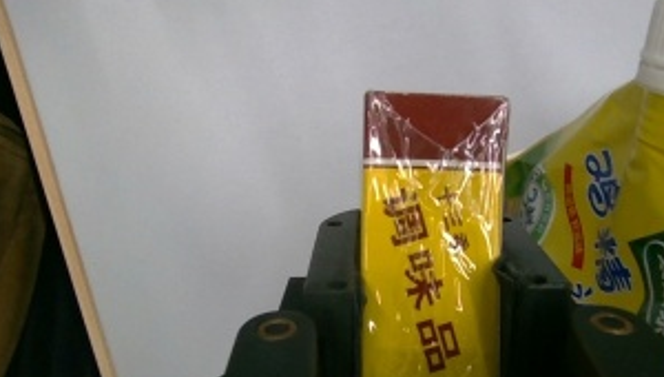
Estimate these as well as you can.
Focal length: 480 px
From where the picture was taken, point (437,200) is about 82 millimeters away.
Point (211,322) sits 285 millimeters from the camera.
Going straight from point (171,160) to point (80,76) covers 75 millimeters.
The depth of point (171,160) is 301 millimeters.
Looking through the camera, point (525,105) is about 316 millimeters away.
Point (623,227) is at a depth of 136 millimeters.
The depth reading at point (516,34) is 324 millimeters.
